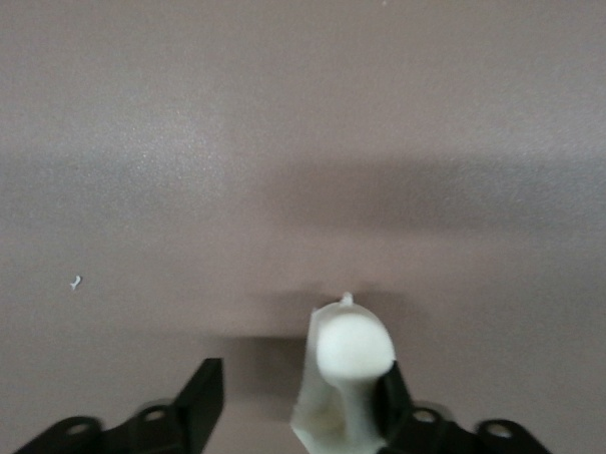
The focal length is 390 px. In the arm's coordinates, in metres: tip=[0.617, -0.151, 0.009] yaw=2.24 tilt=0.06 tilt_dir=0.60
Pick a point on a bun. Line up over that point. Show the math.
Bun: at (346, 385)
Spot straight below the gripper: (299, 391)
Offset right in the image ≈ 0.019 m
Offset up in the image ≈ 0.016 m
Image right, in the arm's axes = (cos(yaw), sin(yaw)) = (cos(2.24), sin(2.24)) = (-0.620, 0.784)
Image up, in the arm's axes = (-sin(yaw), cos(yaw)) = (-0.784, -0.620)
Move = offset right × image right + offset up × image up = 0.019 × (-0.620, 0.784) + 0.016 × (-0.784, -0.620) = (-0.024, 0.005) m
Goal = tip + move = (0.617, -0.151) + (-0.024, 0.005) = (0.593, -0.146) m
Distance to move = √((-0.024)² + 0.005²) = 0.025 m
Lined up before the move (within 0.02 m)? 0.025 ≥ 0.02, so no
